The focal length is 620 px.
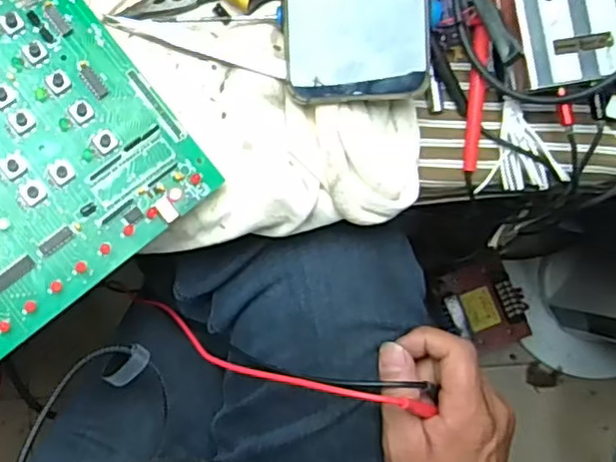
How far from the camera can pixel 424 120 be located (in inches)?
15.74

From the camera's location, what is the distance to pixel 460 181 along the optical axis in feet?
1.319

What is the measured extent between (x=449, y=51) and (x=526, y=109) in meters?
0.057

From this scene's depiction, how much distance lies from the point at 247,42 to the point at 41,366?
0.827m

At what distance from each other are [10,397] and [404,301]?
81.4 cm

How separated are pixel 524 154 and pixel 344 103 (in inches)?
4.53

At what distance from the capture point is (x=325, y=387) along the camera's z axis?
1.370ft

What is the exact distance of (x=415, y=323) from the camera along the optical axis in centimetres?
43.3

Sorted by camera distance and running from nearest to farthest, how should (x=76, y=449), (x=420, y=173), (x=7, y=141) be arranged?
1. (x=7, y=141)
2. (x=420, y=173)
3. (x=76, y=449)

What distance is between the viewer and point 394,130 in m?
0.384

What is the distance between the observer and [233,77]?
36.9 centimetres

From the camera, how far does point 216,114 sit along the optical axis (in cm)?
36.8

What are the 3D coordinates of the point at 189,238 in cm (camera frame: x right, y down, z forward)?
(-7.6, 0.4, 38.8)

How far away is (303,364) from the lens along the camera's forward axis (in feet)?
1.386

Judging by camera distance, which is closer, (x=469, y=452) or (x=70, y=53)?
(x=70, y=53)

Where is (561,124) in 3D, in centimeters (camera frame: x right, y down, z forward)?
(14.3, -6.4, 38.6)

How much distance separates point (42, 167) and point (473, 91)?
25.6cm

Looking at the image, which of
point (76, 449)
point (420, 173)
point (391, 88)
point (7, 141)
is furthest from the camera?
point (76, 449)

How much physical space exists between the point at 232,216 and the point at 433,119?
138 mm

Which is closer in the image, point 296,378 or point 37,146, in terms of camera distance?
point 37,146

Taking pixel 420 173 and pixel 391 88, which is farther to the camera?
pixel 420 173

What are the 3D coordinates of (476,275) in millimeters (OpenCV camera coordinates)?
(233, 60, 954)

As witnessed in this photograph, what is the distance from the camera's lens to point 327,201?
1.246ft
